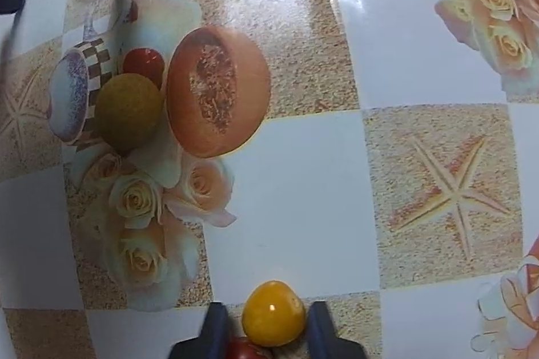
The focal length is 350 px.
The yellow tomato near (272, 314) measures 2 cm across.
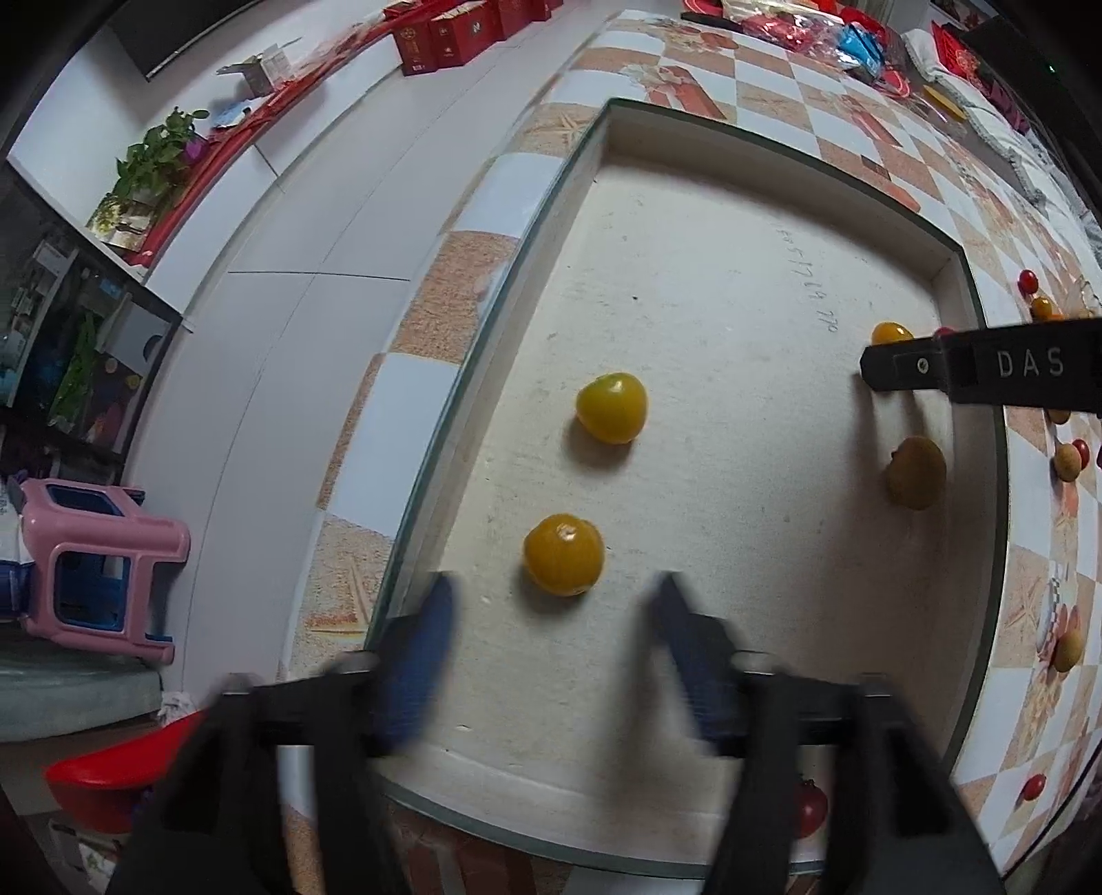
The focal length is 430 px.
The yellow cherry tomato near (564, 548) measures 2 cm across.
